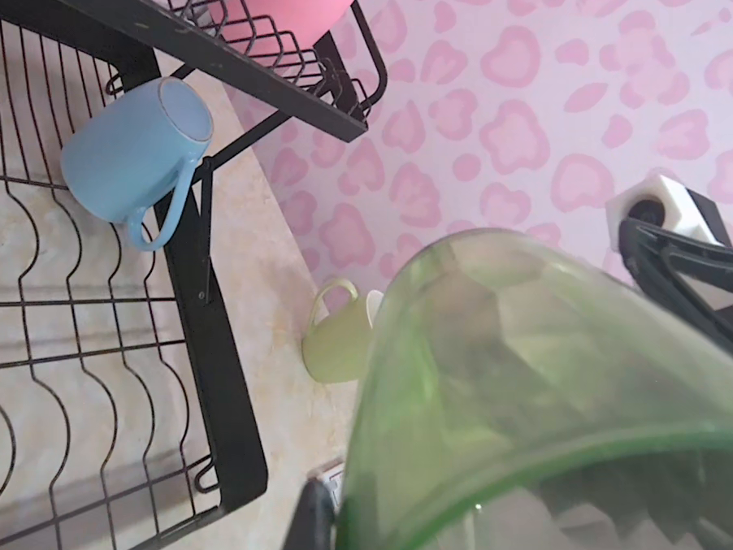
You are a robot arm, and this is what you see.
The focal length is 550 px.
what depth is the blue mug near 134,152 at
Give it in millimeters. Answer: 412
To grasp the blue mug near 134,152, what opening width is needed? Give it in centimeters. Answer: 8.6
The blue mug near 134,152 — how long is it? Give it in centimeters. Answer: 12.4
